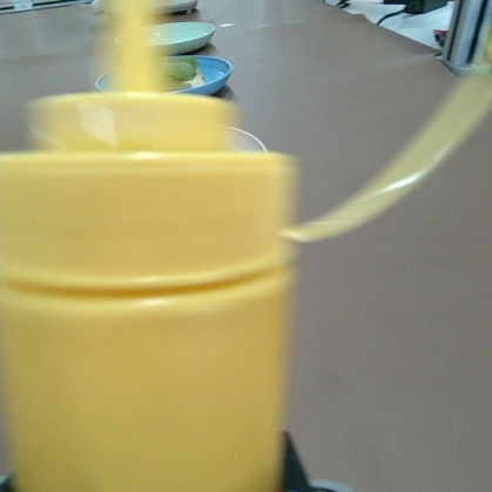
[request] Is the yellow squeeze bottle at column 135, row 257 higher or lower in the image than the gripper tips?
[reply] The yellow squeeze bottle at column 135, row 257 is higher in the image.
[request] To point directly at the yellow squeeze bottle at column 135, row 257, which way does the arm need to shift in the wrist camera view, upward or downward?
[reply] Direction: up.
